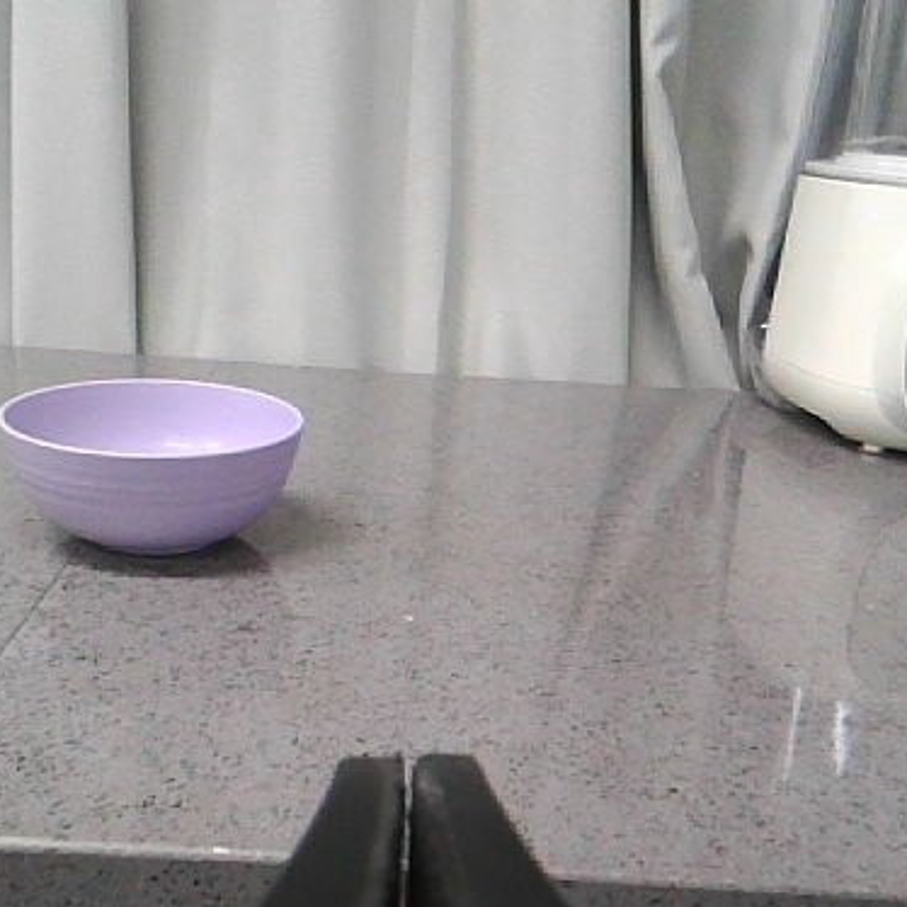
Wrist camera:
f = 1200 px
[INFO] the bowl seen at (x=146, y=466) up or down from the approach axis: down
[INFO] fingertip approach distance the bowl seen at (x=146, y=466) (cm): 36.0
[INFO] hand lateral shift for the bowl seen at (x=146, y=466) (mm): 102 to the left
